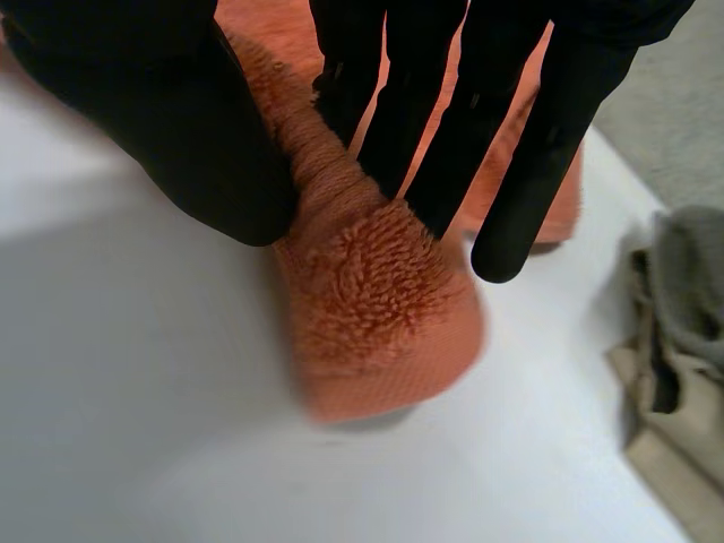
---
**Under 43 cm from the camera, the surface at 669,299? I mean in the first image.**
Yes

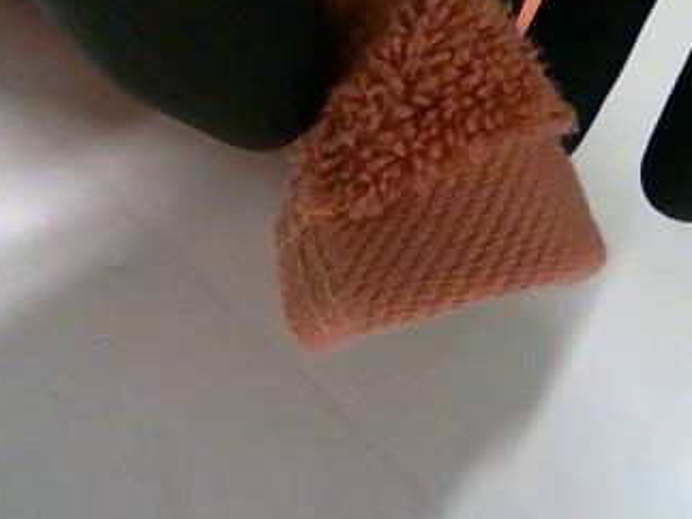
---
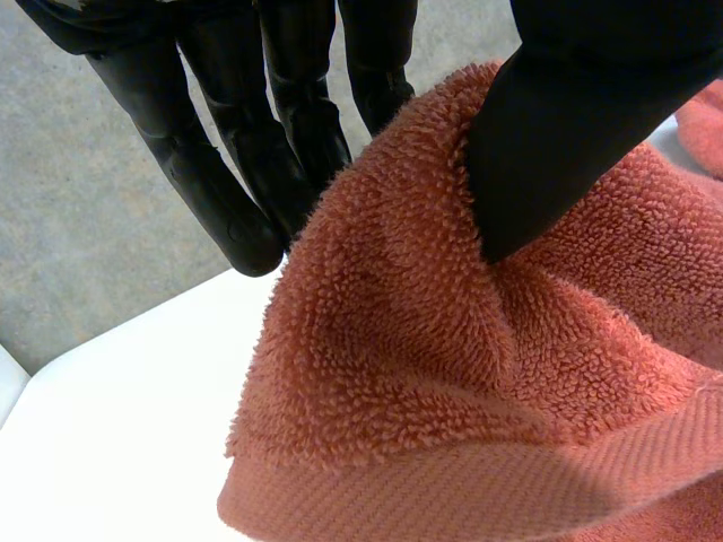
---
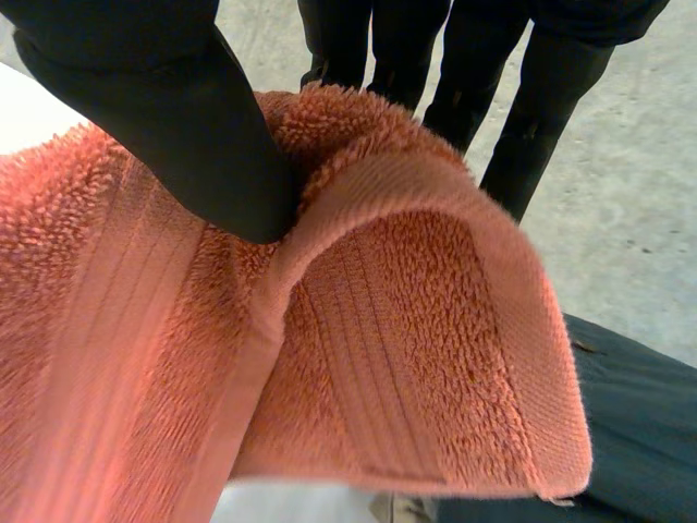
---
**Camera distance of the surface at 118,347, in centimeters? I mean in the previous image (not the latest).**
Approx. 61.1 cm

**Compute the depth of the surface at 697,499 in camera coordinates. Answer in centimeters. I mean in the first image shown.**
Approx. 16.9 cm

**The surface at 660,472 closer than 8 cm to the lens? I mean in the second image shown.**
No

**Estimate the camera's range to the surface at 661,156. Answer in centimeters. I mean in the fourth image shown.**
Approx. 52.9 cm

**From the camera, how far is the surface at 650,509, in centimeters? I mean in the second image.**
Approx. 17.4 cm

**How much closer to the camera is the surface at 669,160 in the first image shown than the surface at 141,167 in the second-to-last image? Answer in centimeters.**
11.4 cm

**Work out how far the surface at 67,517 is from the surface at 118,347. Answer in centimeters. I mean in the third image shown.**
Approx. 31.5 cm

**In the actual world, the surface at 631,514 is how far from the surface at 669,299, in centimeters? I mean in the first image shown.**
Approx. 10.6 cm

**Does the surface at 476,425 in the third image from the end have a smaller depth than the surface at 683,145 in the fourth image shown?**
Yes

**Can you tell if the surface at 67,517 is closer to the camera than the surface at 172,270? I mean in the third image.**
Yes

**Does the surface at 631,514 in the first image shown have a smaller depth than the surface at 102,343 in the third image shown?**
Yes

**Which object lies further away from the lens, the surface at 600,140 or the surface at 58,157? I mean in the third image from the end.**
The surface at 600,140

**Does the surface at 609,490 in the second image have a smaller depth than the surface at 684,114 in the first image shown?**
Yes

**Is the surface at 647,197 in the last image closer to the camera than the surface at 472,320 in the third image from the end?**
No

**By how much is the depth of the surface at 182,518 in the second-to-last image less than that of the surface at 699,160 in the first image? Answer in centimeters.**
20.0 cm

